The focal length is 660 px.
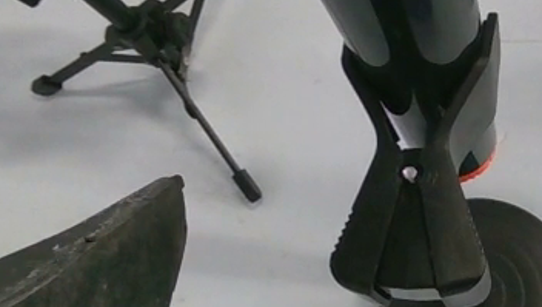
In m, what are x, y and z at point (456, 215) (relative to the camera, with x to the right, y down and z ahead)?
(0.046, 0.015, 0.159)

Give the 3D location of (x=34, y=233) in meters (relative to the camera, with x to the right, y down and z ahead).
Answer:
(-0.155, 0.052, 0.482)

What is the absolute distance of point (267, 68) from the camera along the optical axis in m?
0.46

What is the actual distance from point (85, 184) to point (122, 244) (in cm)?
37.2

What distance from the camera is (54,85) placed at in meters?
0.50

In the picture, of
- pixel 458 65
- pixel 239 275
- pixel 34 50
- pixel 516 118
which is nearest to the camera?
pixel 458 65

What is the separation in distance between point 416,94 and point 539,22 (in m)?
0.27

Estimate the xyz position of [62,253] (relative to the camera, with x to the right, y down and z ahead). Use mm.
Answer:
(-30, 14, 105)

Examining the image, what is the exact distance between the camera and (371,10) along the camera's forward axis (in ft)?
0.45

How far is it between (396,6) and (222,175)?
316mm

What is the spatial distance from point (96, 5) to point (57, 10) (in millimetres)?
170

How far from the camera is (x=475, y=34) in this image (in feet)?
0.53

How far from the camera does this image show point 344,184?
41.1 cm

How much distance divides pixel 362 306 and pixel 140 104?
0.696 feet

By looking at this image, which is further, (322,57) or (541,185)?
(322,57)

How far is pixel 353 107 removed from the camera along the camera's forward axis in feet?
1.39

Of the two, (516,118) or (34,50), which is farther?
(34,50)

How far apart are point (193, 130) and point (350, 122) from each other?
109 mm

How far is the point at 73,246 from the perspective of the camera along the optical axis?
0.358 ft

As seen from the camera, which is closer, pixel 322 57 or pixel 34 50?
pixel 322 57

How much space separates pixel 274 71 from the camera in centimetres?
45.3

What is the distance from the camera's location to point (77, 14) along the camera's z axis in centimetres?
53.1

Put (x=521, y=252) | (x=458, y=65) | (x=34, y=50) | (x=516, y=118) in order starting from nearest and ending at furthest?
1. (x=458, y=65)
2. (x=521, y=252)
3. (x=516, y=118)
4. (x=34, y=50)
